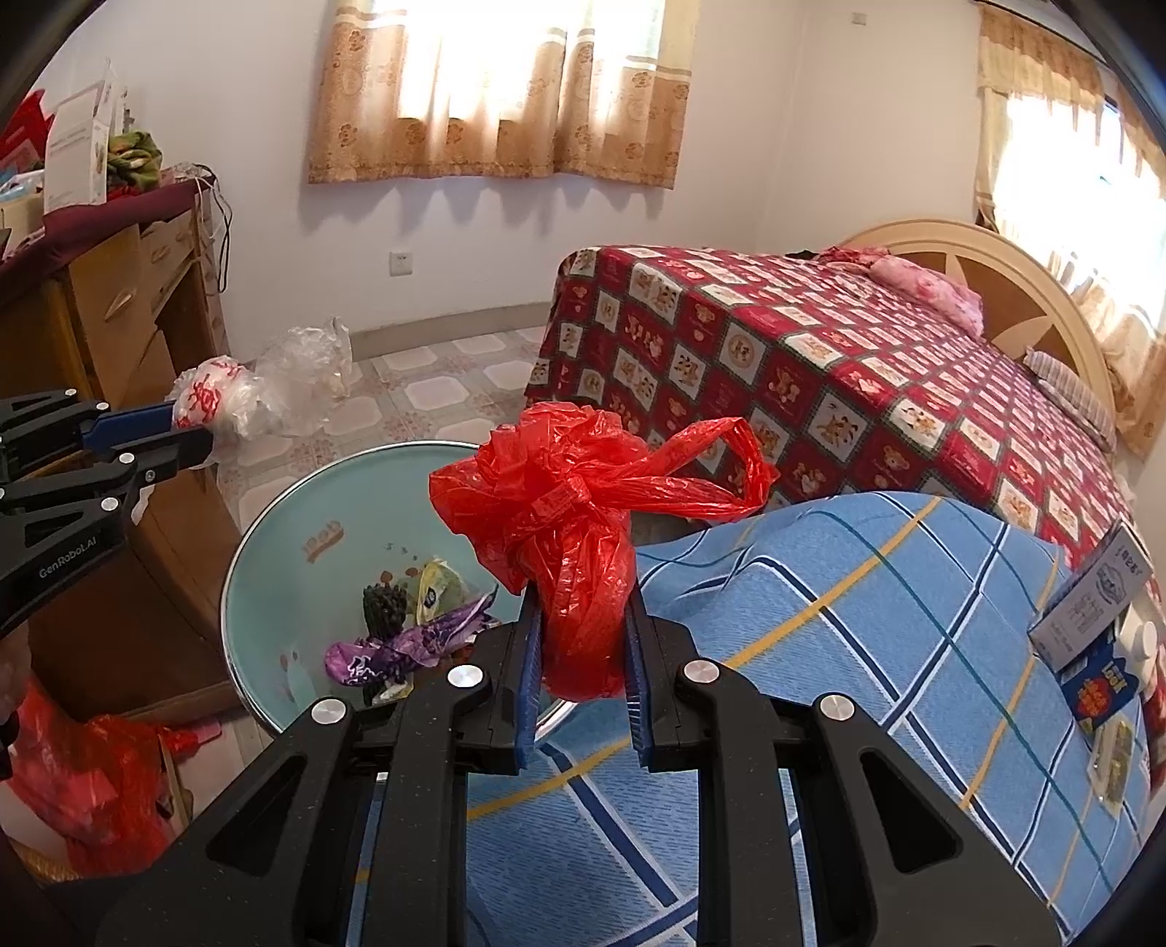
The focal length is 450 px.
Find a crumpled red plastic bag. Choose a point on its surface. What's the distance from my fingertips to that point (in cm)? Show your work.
Where the fingertips would meet: at (580, 602), depth ≈ 12.9 cm
Crumpled red plastic bag: at (569, 510), depth ≈ 11.2 cm
Ahead = object depth - fingertip depth = 11.2 - 12.9 = -1.7 cm
Right of the fingertips ≈ -0.3 cm
Down from the fingertips ≈ -2.8 cm
Straight-line distance = √(ahead² + right² + down²) = √((-1.7)² + (-0.3)² + (-2.8)²) = 3.3 cm
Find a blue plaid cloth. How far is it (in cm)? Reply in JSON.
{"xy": [875, 620], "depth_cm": 21.0}
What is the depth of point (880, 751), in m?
0.05
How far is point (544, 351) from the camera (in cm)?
109.5
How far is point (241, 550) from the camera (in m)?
0.20
